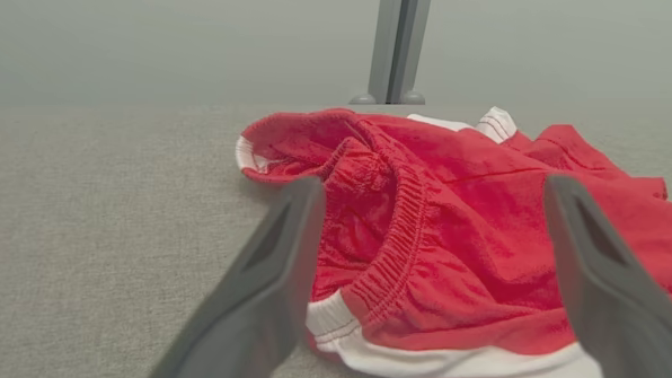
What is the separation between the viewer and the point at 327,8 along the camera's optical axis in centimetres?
63.7

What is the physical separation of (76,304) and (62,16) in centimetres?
43.1

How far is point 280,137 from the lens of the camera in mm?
306

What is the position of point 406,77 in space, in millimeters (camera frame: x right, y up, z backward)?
(91, 145, -717)

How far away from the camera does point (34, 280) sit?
0.836ft

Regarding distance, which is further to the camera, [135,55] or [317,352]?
[135,55]

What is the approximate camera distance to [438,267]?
22.3 centimetres

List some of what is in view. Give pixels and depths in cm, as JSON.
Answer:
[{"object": "garment", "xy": [512, 253], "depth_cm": 26.0}]

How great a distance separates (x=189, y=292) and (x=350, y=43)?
474 millimetres

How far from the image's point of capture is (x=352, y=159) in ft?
0.811

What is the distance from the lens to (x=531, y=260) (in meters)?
0.251

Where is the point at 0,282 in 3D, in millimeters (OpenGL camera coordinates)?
(-132, -36, -253)

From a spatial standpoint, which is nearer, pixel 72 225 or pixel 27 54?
pixel 72 225

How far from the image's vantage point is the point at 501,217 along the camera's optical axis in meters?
0.276

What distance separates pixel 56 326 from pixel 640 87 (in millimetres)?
848

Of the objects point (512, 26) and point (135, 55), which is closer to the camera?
point (135, 55)

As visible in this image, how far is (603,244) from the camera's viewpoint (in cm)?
8.1

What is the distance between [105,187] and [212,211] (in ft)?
0.192
